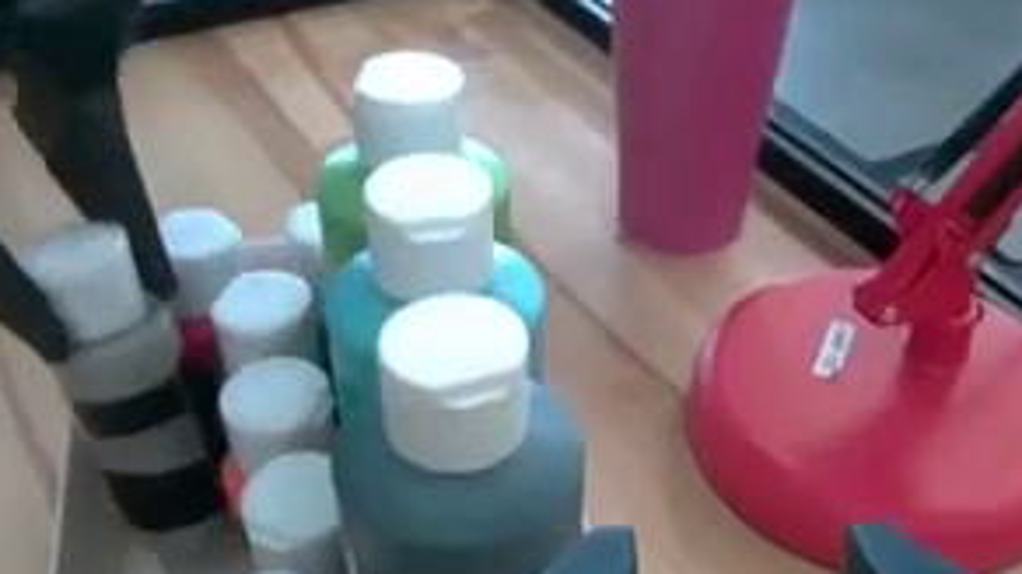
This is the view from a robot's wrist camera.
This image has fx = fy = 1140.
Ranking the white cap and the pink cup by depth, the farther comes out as the pink cup.
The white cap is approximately 2.2 cm in width.
